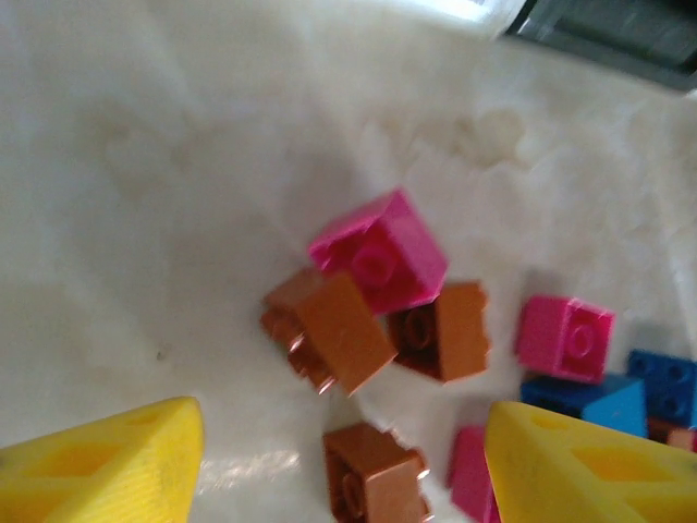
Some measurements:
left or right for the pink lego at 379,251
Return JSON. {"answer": "right"}
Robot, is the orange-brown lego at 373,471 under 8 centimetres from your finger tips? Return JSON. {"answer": true}
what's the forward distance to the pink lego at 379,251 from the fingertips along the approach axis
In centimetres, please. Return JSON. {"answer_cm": 5.1}
